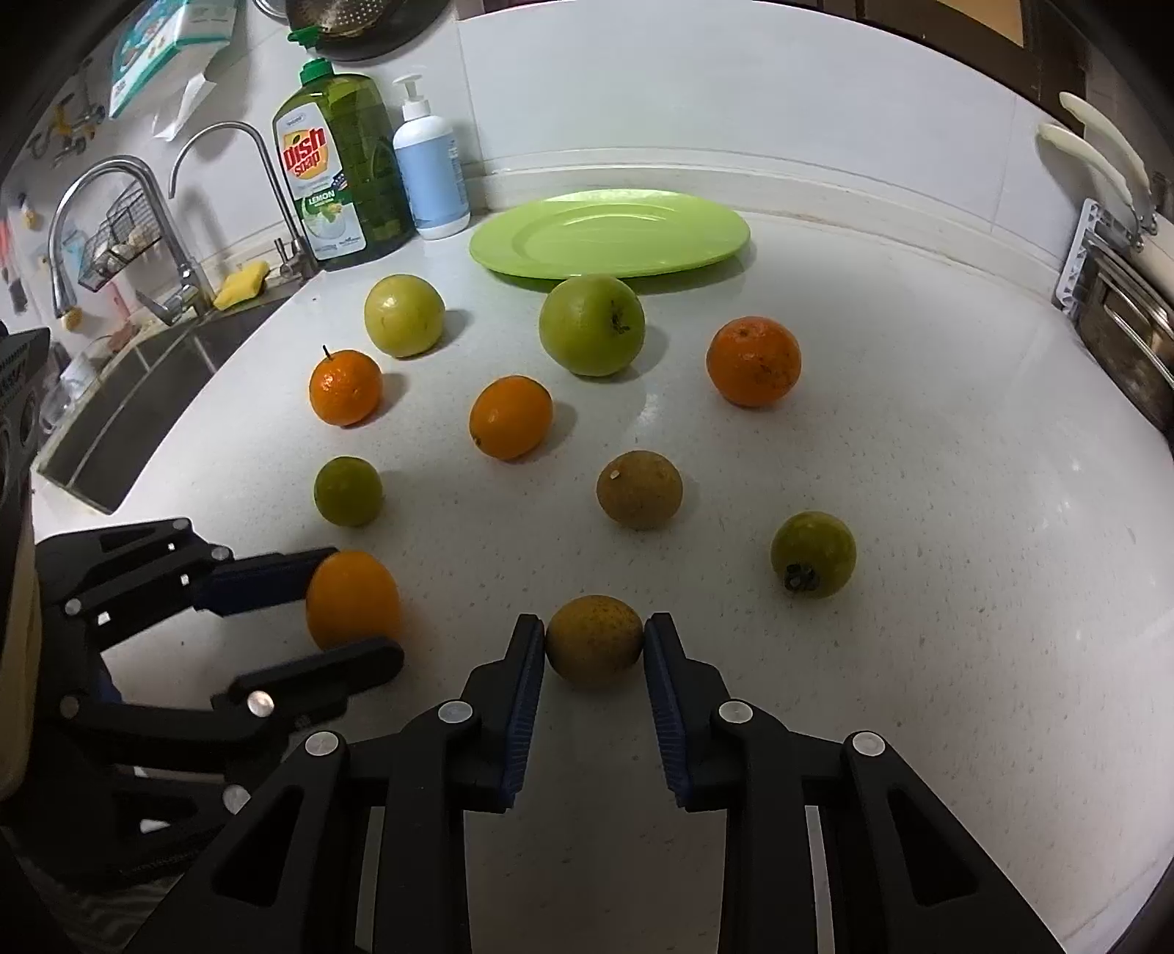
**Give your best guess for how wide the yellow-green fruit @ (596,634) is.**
approx. 2.7 cm

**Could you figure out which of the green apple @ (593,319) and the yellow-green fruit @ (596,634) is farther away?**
the green apple

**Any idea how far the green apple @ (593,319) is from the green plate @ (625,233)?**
approx. 20.5 cm

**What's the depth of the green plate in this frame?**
approx. 32.4 cm

